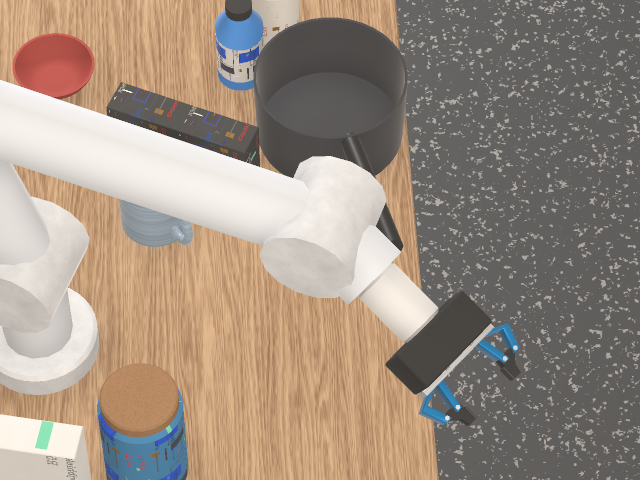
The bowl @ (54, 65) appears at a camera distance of 2.81m.
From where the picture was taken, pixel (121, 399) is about 2.39m away.
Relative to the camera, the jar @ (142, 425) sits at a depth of 2.37m.
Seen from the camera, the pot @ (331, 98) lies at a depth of 2.78m.
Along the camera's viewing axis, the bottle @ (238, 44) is 2.73m out.
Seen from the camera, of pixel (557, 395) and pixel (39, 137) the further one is pixel (557, 395).
